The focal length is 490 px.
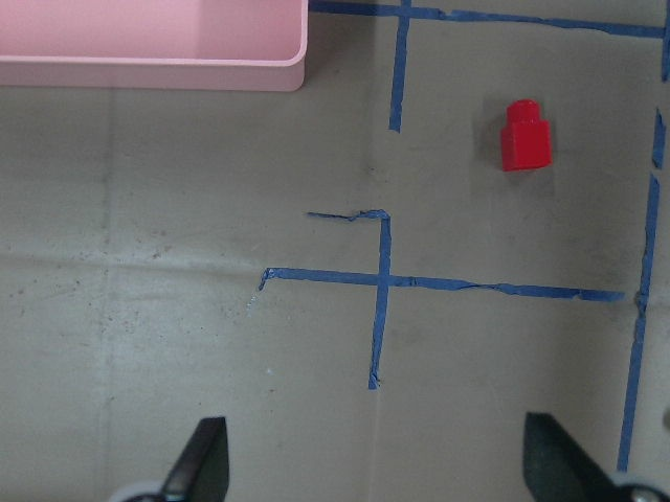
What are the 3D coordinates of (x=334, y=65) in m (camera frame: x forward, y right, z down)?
(0.431, -0.002, -0.165)

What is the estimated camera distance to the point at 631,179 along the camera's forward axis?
0.438 m

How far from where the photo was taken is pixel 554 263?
1.451ft

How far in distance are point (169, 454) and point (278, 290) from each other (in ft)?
0.610

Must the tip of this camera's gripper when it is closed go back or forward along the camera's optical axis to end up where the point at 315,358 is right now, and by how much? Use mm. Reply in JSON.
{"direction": "forward", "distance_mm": 288}

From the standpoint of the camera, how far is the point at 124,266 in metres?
0.443

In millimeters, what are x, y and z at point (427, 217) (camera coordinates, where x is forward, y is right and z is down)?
(440, 82, -31)

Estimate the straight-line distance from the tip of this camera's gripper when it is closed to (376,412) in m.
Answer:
0.306

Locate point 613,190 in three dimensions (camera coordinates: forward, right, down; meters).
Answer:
(0.438, 0.250, -0.054)

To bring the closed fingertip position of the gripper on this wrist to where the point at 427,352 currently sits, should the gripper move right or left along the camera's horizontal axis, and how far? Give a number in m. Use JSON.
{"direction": "right", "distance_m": 0.071}

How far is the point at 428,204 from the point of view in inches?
17.29

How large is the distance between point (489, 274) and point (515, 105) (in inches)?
5.87

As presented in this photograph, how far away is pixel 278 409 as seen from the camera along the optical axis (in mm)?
451

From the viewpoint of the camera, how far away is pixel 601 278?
44.3 cm

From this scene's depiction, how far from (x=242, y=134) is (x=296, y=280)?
0.460 feet

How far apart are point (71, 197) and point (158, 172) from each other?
0.082 m

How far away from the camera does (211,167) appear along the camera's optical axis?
0.437 metres

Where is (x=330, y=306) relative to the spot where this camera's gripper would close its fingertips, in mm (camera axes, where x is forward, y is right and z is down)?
(285, -18, -6)

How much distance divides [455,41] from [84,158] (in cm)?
34.8

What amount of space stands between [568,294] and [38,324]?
48.7 cm

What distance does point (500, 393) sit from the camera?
45.0 centimetres

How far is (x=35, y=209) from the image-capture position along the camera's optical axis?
440 mm
